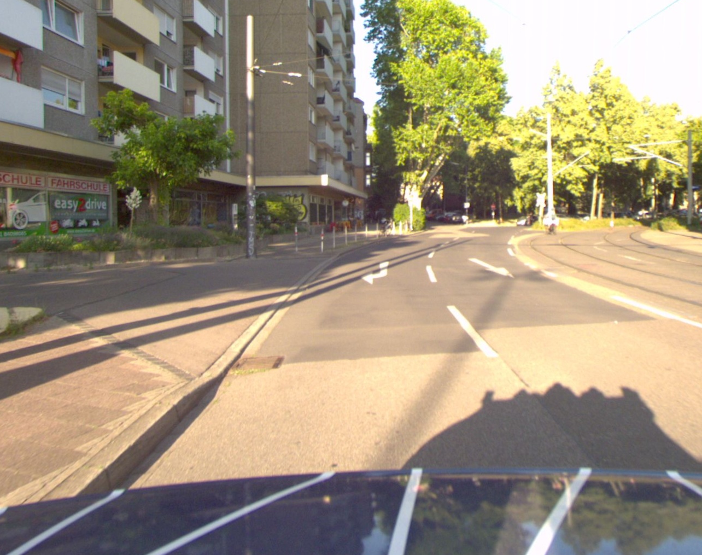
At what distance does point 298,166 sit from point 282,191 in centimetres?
207

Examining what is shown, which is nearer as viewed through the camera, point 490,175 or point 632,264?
point 632,264

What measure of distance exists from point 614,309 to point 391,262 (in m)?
10.4

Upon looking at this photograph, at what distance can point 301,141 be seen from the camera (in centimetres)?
3481

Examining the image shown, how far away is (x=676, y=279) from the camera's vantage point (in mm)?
9358

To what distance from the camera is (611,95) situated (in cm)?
4550

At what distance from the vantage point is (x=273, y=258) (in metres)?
18.5

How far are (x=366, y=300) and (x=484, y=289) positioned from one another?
233 centimetres

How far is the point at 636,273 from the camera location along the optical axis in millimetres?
10208

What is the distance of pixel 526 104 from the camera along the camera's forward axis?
46.6 meters

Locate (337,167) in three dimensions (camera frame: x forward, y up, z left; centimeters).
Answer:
(4716, 1052, 93)

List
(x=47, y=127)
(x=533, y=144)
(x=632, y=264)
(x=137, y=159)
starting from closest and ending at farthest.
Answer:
(x=632, y=264)
(x=137, y=159)
(x=47, y=127)
(x=533, y=144)

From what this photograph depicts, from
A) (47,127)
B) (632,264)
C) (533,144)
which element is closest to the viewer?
(632,264)

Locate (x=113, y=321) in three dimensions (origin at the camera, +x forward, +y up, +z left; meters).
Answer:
(8.06, -0.60, 3.41)

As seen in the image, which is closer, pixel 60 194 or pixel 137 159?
pixel 137 159

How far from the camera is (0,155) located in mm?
17234

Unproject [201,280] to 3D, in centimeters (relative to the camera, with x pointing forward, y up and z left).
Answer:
(1261, -1, 344)

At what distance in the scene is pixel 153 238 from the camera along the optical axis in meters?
16.2

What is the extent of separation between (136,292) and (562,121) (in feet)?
147

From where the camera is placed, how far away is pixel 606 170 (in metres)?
53.0

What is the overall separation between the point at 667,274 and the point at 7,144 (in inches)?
707

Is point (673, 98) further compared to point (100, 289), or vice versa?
point (673, 98)

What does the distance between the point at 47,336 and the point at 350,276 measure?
26.0ft
